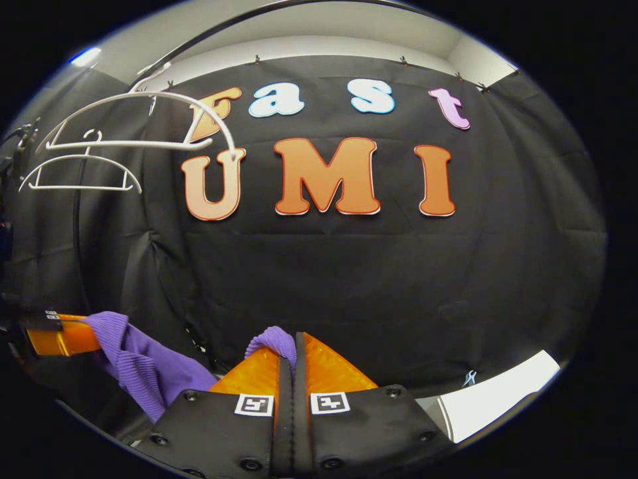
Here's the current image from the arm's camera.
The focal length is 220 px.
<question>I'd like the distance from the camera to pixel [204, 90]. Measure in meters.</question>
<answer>0.752m</answer>
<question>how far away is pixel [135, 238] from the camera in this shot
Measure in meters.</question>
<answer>0.760m</answer>
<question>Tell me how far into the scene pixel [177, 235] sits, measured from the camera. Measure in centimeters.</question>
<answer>89.9cm</answer>
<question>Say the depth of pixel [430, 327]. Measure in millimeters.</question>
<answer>790mm</answer>
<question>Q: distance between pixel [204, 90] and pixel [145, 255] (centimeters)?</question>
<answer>105.8cm</answer>
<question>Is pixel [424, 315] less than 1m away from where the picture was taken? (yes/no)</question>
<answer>yes</answer>
